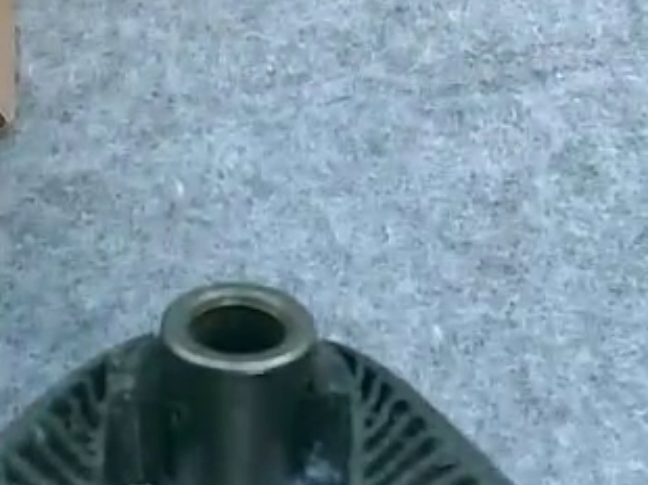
Prompt: Is the spot at 78,247 in excess of 40 cm from the lens? Yes or no?
Response: no

Prompt: How far away from the viewer does the spot at 47,446 sit (centimeters)? Reply in plain English.
Response: 10.4 cm or so.

Prompt: Work out how far the spot at 78,247 is from the spot at 490,348. Use centimeters. Reply in plain English.
Response: They're about 8.8 cm apart.

